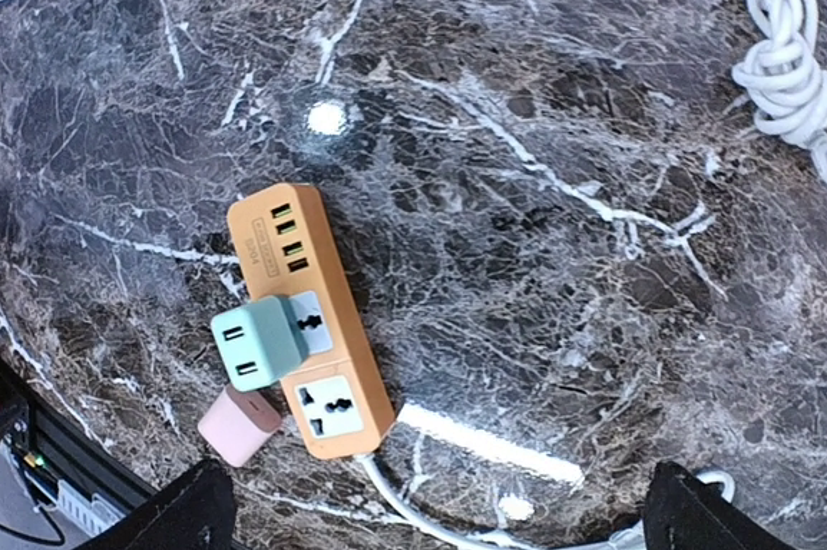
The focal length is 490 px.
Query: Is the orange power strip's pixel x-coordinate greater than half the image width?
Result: no
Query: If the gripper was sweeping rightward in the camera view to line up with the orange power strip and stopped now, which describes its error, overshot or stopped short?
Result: overshot
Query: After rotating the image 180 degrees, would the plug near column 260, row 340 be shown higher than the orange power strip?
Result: yes
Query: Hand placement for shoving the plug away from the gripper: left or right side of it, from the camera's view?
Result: right
